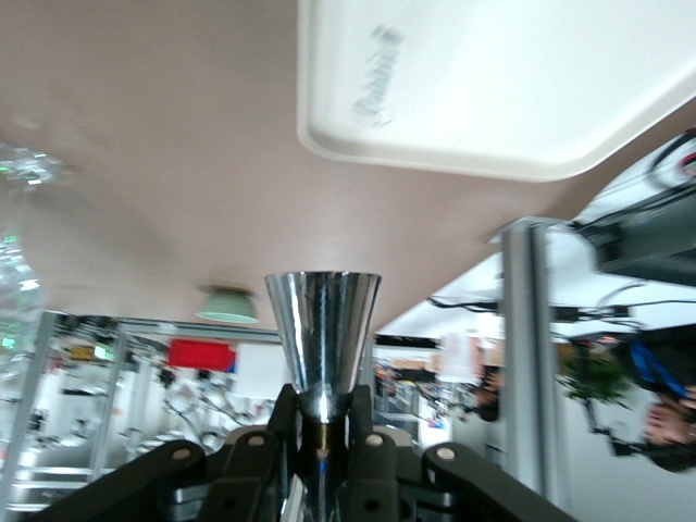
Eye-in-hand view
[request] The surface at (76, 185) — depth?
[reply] around 437 mm
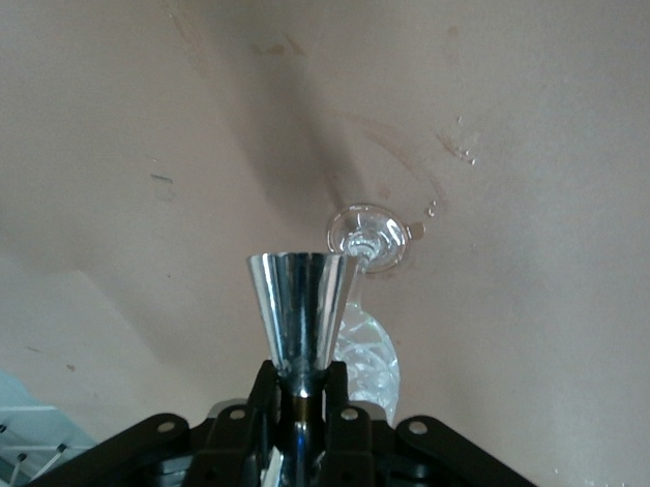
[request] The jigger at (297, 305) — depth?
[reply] around 133 mm
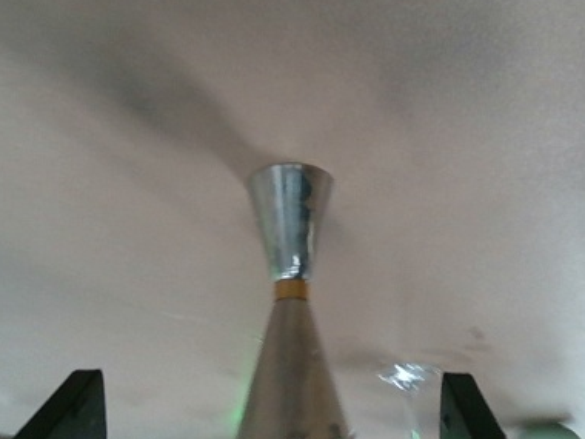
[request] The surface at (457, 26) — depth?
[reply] around 186 mm
